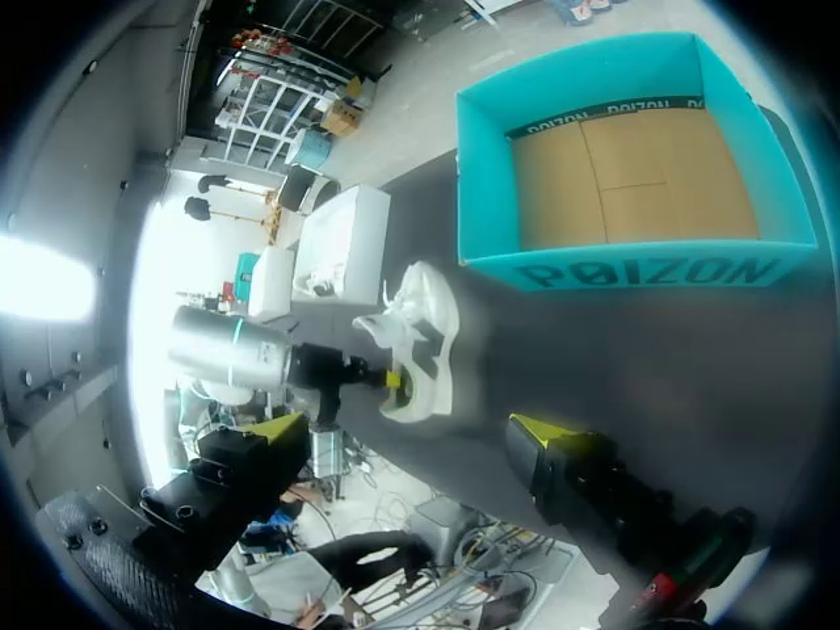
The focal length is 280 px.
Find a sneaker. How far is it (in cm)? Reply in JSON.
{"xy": [418, 324], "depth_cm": 45.5}
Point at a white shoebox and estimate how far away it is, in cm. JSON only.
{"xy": [336, 250], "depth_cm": 71.2}
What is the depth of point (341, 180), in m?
2.775
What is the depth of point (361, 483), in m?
1.989
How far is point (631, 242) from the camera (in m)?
0.266
